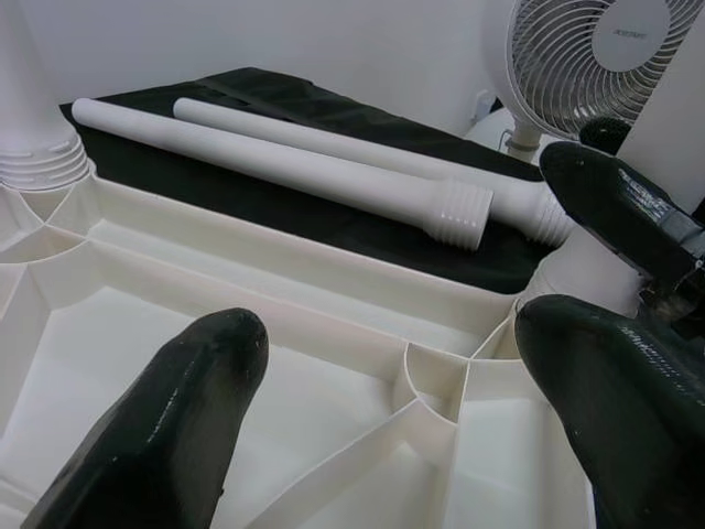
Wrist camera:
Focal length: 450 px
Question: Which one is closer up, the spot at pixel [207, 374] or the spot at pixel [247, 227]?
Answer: The spot at pixel [207, 374]

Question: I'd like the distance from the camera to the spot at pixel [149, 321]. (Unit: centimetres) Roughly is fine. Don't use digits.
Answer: Twenty-five centimetres

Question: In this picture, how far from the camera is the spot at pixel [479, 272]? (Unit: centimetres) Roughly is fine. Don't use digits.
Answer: Thirty-one centimetres

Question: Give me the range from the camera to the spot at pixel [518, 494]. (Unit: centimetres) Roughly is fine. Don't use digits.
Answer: Nineteen centimetres

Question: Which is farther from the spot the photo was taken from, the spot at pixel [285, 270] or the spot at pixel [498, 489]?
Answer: The spot at pixel [285, 270]

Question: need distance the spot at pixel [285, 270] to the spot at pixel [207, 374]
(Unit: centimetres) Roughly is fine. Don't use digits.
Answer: Twenty-one centimetres

